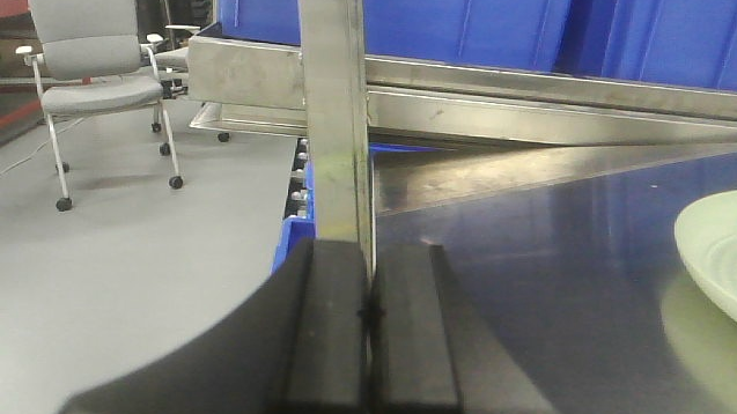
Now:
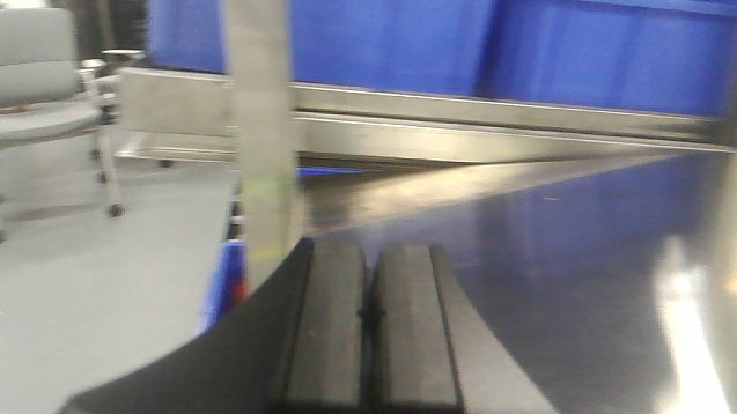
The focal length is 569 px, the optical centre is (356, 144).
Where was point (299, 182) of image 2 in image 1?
[372, 159]
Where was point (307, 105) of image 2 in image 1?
[380, 79]
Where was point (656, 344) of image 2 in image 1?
out of view
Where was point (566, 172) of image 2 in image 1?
[663, 156]
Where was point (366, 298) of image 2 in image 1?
on the gripper
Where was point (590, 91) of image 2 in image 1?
[688, 69]
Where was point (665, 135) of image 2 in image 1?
out of view
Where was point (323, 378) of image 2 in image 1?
on the gripper
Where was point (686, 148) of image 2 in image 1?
out of view
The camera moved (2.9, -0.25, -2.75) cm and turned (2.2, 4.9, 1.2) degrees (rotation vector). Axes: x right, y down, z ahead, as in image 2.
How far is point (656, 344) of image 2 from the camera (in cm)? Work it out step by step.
Match in image 1: out of view, so can't triangulate
Estimated depth ≈ 34.0 cm
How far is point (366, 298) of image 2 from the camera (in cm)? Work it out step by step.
Match in image 1: it moves with the camera, so can't triangulate
Estimated depth ≈ 9.5 cm
